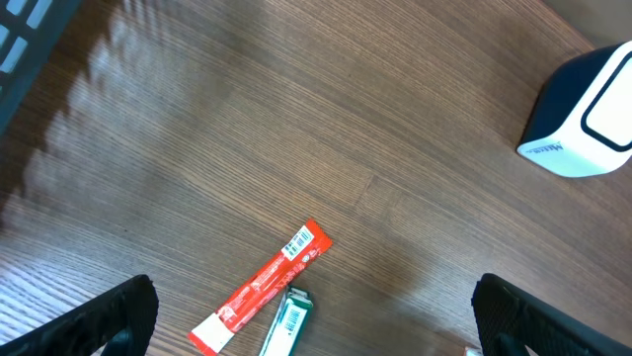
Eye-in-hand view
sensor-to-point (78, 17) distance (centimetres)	27.4
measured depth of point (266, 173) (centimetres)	30.9
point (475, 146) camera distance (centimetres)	35.9
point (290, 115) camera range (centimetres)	31.4
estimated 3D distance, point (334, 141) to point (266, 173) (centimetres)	7.5
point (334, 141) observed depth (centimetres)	32.4
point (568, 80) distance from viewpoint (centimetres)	33.4
